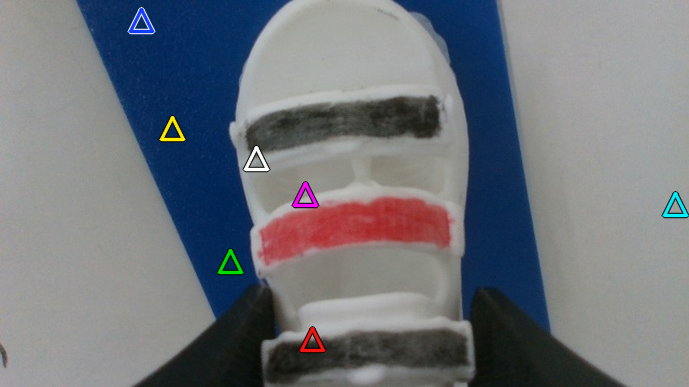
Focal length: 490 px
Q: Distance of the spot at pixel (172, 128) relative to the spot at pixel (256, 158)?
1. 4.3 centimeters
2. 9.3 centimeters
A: 1. 4.3 centimeters
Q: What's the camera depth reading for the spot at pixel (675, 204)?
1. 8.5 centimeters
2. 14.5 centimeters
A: 2. 14.5 centimeters
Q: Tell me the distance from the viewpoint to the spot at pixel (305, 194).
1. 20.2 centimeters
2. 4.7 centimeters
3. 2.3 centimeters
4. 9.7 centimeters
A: 4. 9.7 centimeters
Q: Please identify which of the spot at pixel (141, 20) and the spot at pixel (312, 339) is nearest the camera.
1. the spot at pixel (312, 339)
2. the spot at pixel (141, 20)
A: 1. the spot at pixel (312, 339)
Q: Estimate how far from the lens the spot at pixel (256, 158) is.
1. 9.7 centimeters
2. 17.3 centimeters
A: 1. 9.7 centimeters
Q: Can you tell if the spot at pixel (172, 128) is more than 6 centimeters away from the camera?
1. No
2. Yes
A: 2. Yes
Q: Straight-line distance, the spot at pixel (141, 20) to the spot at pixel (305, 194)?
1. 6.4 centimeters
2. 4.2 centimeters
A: 1. 6.4 centimeters
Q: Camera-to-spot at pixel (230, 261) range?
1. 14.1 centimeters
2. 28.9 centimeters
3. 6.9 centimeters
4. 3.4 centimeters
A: 1. 14.1 centimeters
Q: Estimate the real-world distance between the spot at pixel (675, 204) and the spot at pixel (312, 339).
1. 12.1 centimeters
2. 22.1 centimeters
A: 1. 12.1 centimeters
